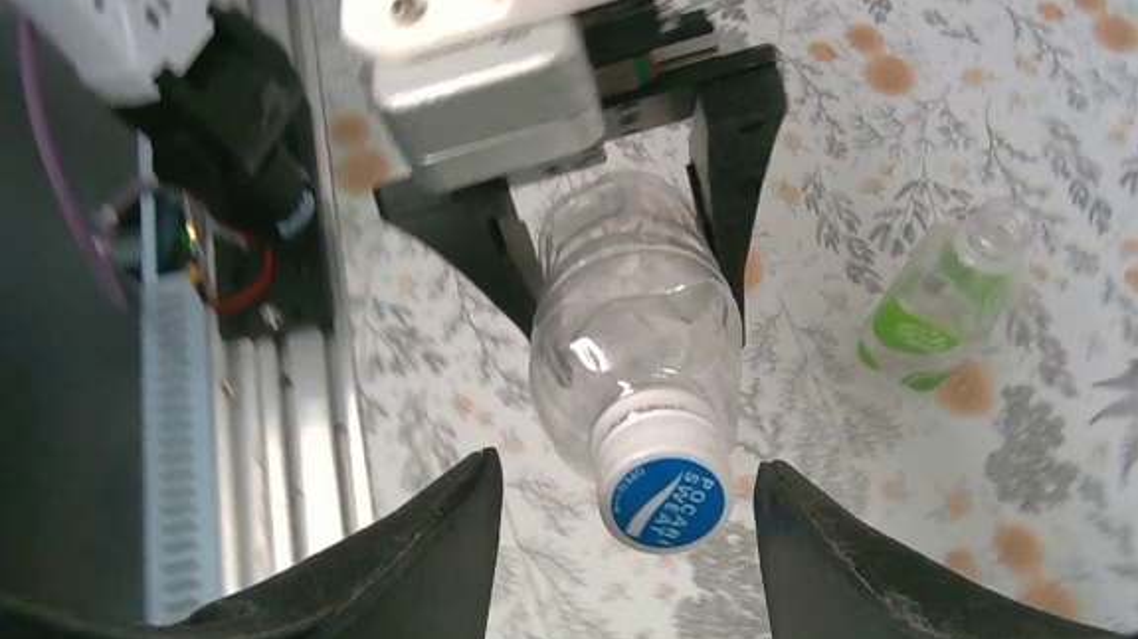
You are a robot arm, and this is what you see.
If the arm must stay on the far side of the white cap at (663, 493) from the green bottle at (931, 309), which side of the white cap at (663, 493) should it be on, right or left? Left.
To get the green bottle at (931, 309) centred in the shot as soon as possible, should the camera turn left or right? Right.
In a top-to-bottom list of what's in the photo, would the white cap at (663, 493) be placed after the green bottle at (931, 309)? Yes.
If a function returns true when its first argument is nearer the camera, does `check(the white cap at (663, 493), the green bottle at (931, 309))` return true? Yes.
